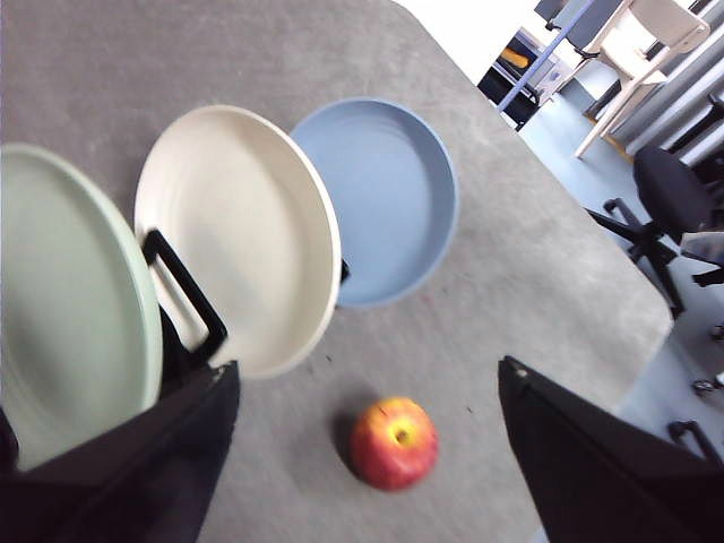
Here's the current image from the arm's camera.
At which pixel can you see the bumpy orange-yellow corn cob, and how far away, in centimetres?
I can't see the bumpy orange-yellow corn cob here.
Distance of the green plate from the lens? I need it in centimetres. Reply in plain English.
The green plate sits about 33.0 centimeters away.
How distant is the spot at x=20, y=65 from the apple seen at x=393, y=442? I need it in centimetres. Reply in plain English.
I get 52.9 centimeters.
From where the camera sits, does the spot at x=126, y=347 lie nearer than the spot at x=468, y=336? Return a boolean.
true
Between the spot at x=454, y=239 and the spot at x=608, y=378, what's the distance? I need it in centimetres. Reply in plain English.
Around 27.9 centimeters.
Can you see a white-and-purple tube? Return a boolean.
false
